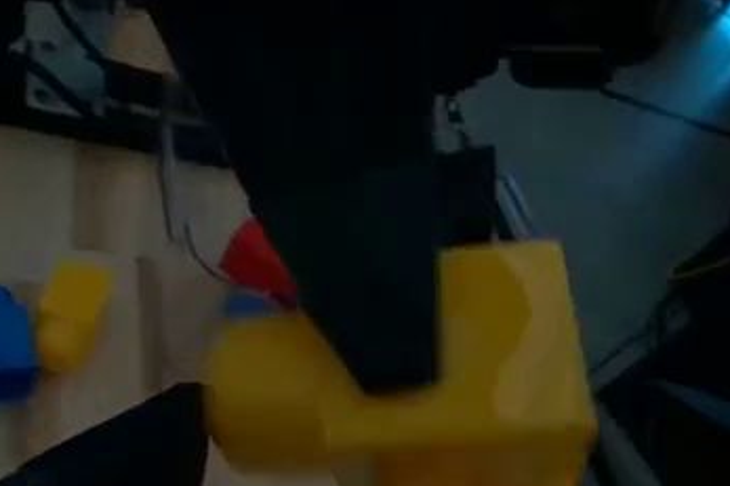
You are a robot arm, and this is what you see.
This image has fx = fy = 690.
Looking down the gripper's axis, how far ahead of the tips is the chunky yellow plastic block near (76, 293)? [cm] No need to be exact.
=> Around 26 cm
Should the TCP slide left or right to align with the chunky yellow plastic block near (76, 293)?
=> Left
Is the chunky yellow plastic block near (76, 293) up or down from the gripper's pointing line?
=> Down
